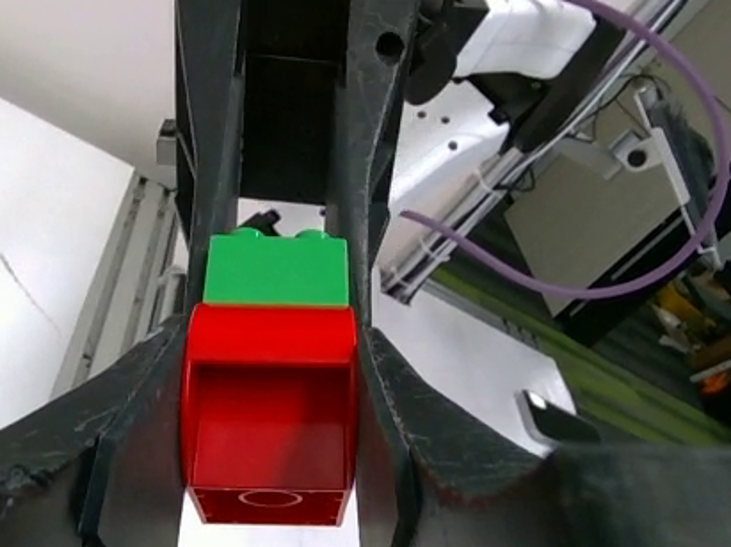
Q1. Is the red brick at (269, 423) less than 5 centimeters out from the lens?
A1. no

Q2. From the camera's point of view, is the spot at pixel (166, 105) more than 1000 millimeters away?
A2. no

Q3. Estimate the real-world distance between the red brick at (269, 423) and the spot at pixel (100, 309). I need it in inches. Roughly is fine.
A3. The estimated distance from the spot at pixel (100, 309) to the red brick at (269, 423) is 19 inches.

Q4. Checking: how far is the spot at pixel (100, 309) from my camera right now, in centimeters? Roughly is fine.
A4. The range from the camera to the spot at pixel (100, 309) is 58 centimeters.

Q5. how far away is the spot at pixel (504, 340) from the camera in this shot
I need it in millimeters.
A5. The camera sees the spot at pixel (504, 340) at a depth of 1028 millimeters.

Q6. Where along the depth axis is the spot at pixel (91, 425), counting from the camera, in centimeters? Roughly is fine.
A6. The spot at pixel (91, 425) appears at a camera distance of 9 centimeters.

